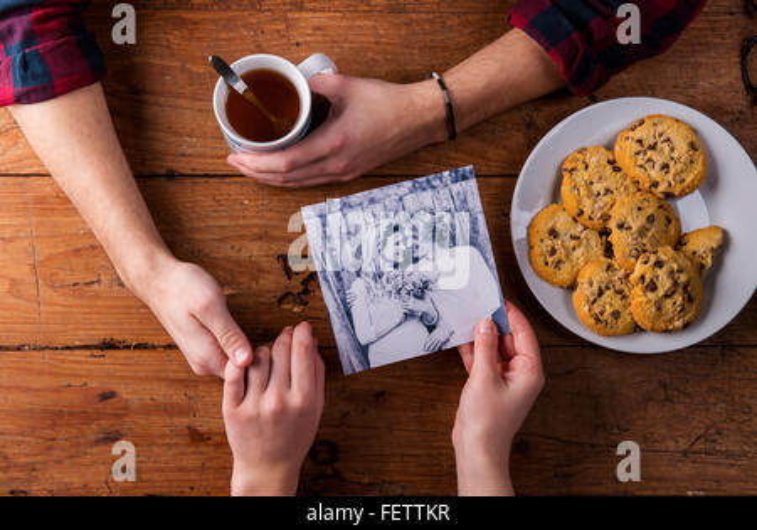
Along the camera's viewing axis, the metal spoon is 53.8 centimetres out.
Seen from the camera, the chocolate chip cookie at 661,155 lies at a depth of 58.2 centimetres.
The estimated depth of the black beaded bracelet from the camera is 59.5 centimetres.
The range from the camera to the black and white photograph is 60.1 centimetres.
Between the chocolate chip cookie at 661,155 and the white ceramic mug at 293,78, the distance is 30.2 centimetres.
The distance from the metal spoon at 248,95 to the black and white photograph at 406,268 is 18.9 centimetres.
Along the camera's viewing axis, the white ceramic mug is 54.0 centimetres out.
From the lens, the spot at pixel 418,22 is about 62.6 centimetres away.
